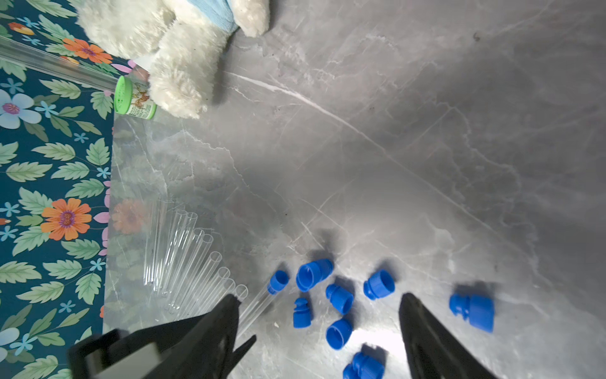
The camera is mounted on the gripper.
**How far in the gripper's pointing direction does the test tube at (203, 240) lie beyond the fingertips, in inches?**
6.9 in

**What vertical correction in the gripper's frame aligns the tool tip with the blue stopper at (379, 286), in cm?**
3.6 cm down

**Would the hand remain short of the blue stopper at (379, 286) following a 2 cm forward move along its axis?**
yes

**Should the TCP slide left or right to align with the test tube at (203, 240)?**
left

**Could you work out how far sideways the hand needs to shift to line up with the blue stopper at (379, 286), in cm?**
4.5 cm to the right

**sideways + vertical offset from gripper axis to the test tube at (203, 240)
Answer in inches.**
6.3 in to the left, 4.5 in down

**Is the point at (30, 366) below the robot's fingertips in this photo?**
yes

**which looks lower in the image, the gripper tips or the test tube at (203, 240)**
the gripper tips

